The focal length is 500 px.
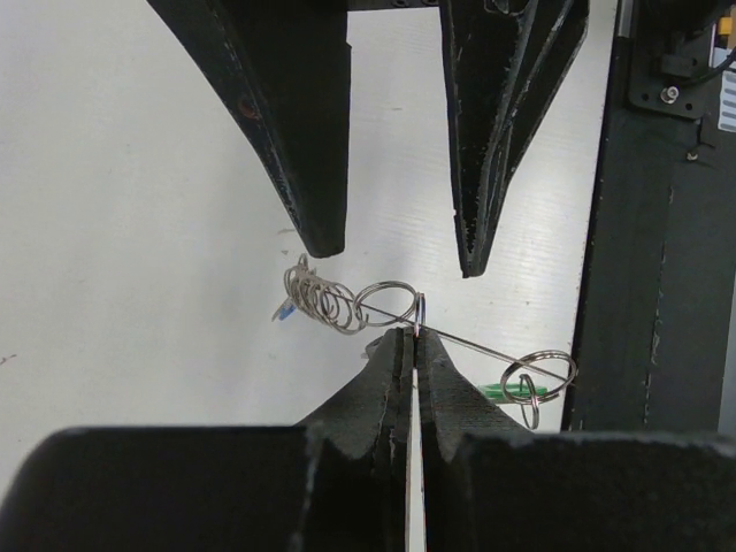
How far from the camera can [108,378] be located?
0.379 metres

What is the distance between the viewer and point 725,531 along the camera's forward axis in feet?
0.089

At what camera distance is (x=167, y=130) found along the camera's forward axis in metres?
0.391

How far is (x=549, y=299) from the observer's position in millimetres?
385

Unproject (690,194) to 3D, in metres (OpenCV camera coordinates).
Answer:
(0.271, -0.068, 0.391)

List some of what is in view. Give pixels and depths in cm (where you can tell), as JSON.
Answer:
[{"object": "ring", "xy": [543, 374]}, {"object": "blue key", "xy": [285, 311], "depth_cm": 38.3}, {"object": "green key", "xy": [506, 391], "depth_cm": 37.4}]

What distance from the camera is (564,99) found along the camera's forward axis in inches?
15.55

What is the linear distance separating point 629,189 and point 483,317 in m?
0.163

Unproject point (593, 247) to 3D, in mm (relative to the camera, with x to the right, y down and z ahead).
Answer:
(183, -23, 387)

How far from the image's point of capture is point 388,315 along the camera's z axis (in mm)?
383

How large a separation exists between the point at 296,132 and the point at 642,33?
39.3 centimetres

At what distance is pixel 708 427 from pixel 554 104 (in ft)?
0.967

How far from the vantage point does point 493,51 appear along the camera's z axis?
105 mm

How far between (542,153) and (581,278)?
107 mm

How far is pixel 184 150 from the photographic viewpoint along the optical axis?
15.38 inches
